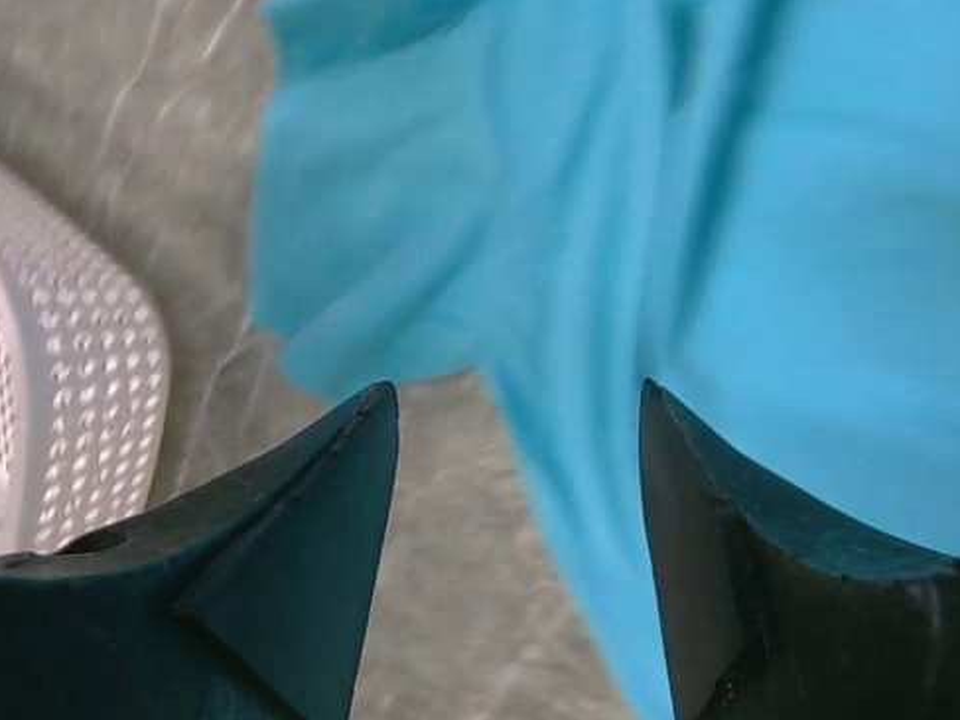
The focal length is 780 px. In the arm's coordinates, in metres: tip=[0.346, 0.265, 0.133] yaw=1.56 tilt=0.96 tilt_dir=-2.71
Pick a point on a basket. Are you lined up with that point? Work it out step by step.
Basket: pixel (14, 371)
Spot straight below the gripper: (721, 353)
Offset right in the picture ≈ -0.277 m
Offset up in the picture ≈ -0.015 m
Picture right, in the arm's axes = (cos(yaw), sin(yaw)) = (cos(1.56), sin(1.56)) = (0.011, 1.000)
Picture up, in the arm's axes = (-sin(yaw), cos(yaw)) = (-1.000, 0.011)
Move = offset right × picture right + offset up × picture up = -0.277 × (0.011, 1.000) + (-0.015) × (-1.000, 0.011) = (0.012, -0.277) m
Target = tip + move = (0.346, 0.265) + (0.012, -0.277) = (0.358, -0.012) m
Length of the move = √(0.012² + (-0.277)²) = 0.277 m
Lined up (within 0.02 m)? 0.277 ≥ 0.02, so no
